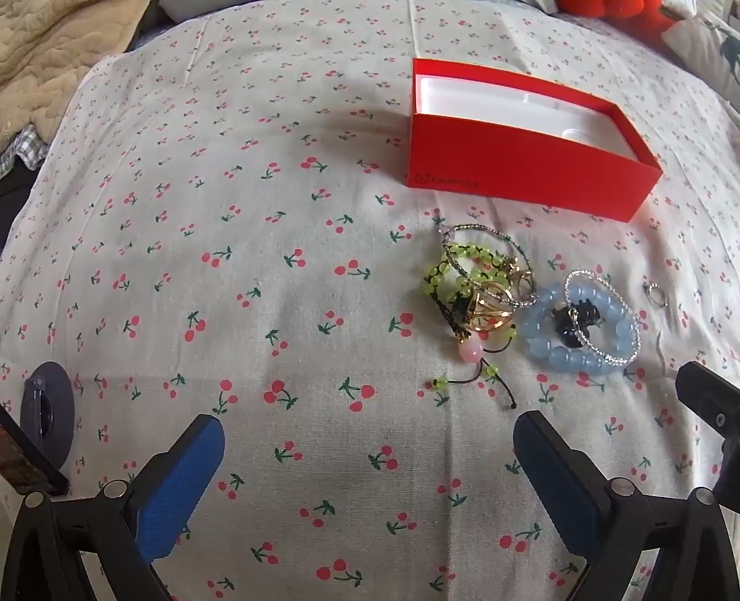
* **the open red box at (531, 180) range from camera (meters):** 0.191
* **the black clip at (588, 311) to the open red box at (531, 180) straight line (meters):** 0.092
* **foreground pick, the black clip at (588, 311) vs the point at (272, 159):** black clip at (588, 311)
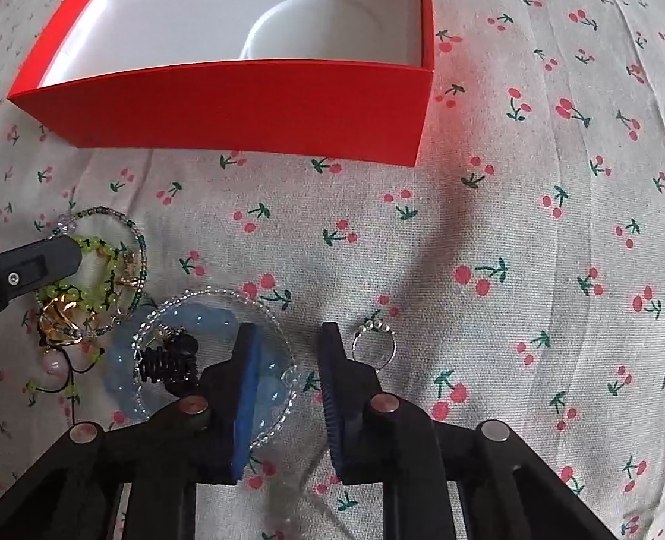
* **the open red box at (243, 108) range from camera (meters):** 0.109
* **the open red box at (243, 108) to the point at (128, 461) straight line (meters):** 0.107
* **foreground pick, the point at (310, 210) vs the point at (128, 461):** point at (128, 461)
